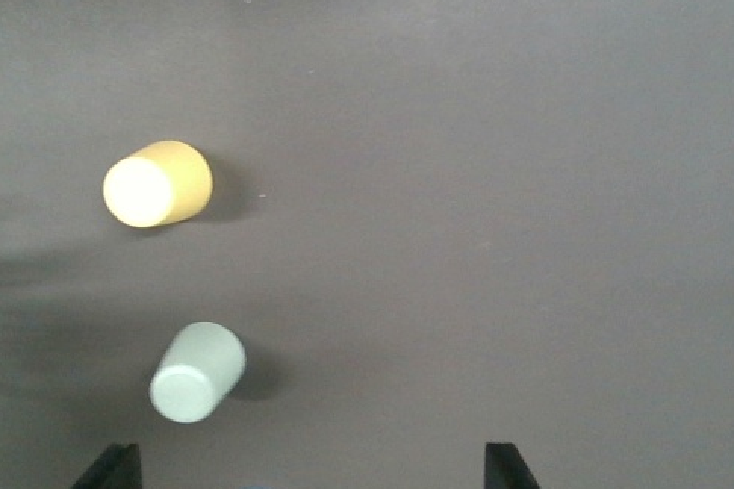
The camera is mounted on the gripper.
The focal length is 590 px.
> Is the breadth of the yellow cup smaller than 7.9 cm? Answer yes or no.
yes
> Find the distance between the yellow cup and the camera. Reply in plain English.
It's about 47.0 cm away.
